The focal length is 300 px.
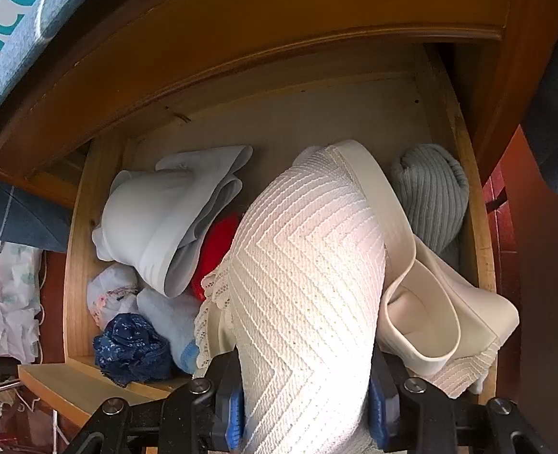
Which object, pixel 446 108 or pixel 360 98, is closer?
pixel 446 108

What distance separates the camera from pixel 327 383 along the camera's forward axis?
0.251 ft

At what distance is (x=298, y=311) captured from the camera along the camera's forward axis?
8.6cm

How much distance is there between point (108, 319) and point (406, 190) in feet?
0.923

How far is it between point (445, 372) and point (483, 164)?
155 mm

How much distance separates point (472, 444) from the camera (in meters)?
0.053

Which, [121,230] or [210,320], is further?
[121,230]

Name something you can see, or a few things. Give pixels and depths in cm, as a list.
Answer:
- white folded garment (157, 224): 20.4 cm
- open wooden drawer (476, 234): 12.8 cm
- grey ribbed roll (432, 195): 13.4 cm

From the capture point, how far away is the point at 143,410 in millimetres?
72

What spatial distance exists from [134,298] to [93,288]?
0.052m

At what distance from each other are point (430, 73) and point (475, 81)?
4.9 centimetres

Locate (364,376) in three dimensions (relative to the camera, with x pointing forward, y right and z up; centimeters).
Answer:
(8.0, 2.6, -4.6)

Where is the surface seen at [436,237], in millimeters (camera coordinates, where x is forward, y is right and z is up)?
(142, 84, -4)

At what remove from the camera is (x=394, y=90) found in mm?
242

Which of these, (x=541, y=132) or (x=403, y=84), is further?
(x=403, y=84)

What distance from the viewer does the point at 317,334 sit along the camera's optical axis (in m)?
0.082

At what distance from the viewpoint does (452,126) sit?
0.488 ft

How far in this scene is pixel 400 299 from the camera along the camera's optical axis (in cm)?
11.1
